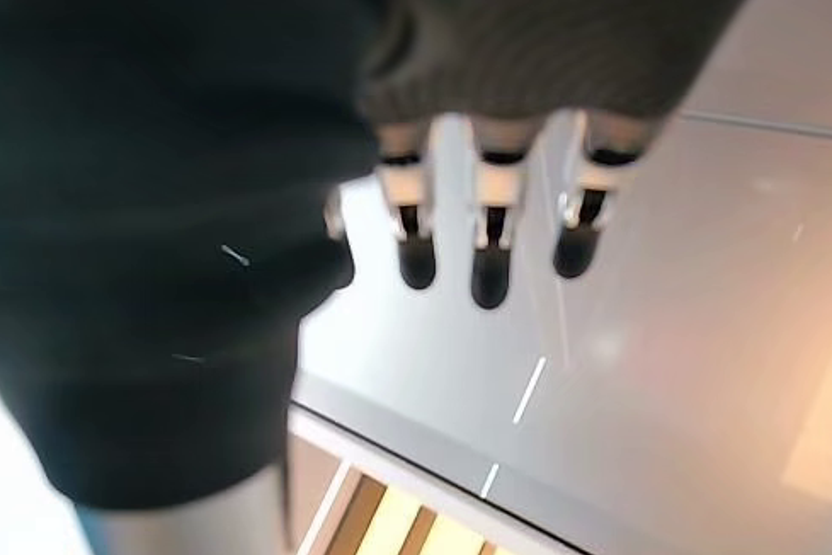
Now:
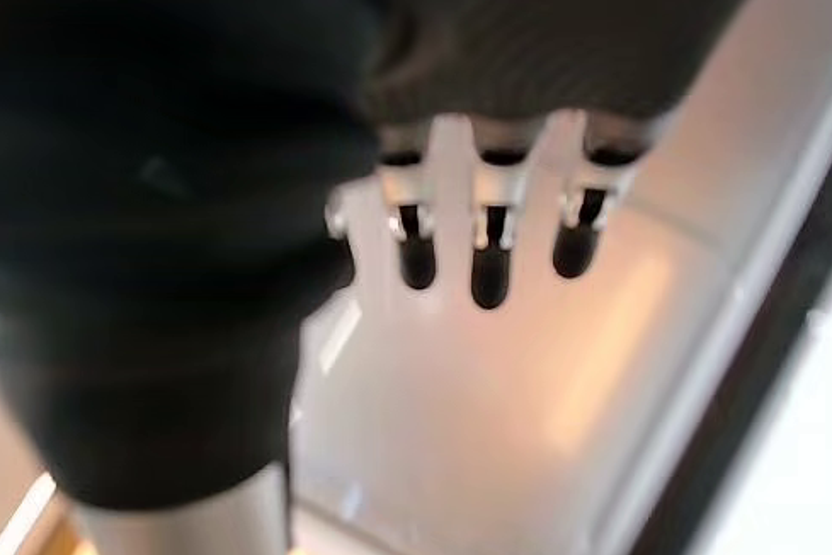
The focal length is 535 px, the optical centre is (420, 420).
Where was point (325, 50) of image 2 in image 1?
on the gripper
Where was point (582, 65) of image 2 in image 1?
on the gripper
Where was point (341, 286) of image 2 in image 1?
on the gripper
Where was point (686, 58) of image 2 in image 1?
on the gripper
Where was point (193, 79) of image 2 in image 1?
on the gripper
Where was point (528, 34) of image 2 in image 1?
on the gripper
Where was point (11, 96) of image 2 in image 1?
on the gripper
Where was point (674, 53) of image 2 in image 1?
on the gripper
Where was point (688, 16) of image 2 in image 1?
on the gripper
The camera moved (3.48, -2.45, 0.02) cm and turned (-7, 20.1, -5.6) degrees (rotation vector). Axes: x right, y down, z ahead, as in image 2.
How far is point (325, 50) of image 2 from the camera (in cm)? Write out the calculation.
Same point in image 1: it moves with the camera, so can't triangulate
Depth by eye ≈ 4.9 cm
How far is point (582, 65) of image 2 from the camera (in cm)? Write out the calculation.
Same point in image 1: it moves with the camera, so can't triangulate
Depth by eye ≈ 7.4 cm
